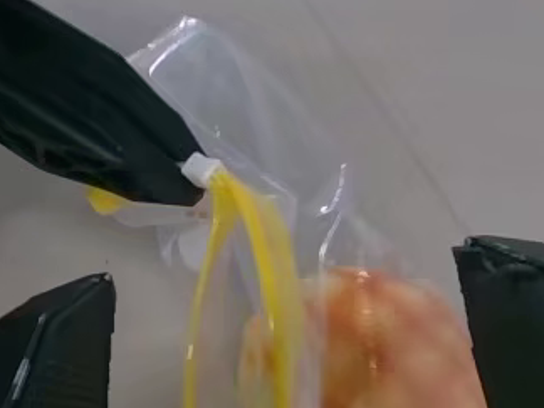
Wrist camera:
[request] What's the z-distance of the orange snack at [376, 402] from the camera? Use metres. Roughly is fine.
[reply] 0.21
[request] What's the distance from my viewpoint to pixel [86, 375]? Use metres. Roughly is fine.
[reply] 0.08
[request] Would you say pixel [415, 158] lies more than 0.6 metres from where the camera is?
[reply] no
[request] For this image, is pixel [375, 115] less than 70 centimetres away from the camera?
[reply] yes
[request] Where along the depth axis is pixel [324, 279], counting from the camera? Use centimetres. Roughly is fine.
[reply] 24
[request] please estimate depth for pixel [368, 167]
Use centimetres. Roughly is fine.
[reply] 32
